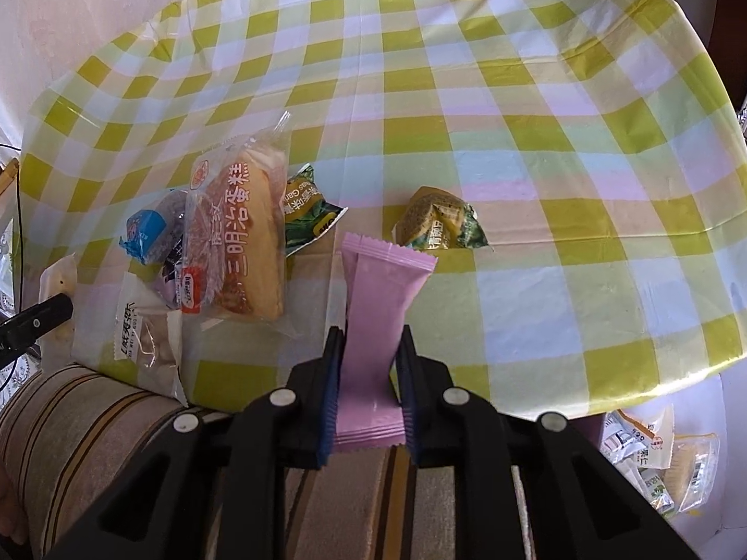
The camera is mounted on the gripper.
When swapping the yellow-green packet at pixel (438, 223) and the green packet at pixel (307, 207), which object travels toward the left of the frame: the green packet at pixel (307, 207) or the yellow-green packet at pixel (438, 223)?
the yellow-green packet

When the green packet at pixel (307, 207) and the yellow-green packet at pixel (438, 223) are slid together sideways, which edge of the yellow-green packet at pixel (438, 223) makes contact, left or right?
left

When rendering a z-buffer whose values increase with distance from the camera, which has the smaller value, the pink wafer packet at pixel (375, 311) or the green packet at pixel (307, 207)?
the pink wafer packet

